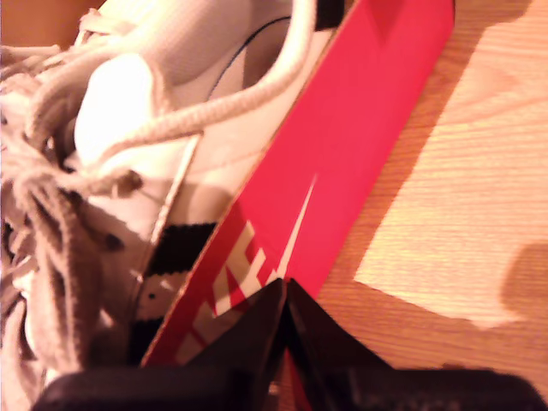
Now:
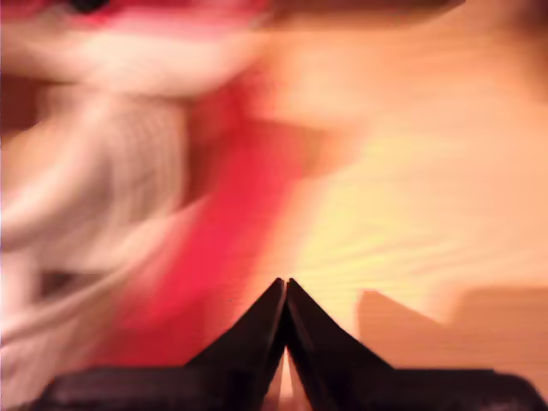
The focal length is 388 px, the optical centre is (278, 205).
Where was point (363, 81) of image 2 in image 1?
out of view
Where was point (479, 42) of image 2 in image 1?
out of view
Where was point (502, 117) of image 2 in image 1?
out of view
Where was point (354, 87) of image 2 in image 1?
out of view
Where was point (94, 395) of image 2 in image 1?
on the gripper
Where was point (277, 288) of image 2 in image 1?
on the gripper
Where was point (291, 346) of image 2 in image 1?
on the gripper
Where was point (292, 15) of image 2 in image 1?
out of view
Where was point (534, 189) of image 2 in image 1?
out of view
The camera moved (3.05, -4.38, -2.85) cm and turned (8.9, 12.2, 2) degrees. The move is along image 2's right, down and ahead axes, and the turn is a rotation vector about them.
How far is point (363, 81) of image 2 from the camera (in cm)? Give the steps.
Same point in image 1: out of view, so can't triangulate
Estimated depth ≈ 29.9 cm
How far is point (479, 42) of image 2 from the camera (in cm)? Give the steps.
Same point in image 1: out of view, so can't triangulate
Estimated depth ≈ 29.7 cm
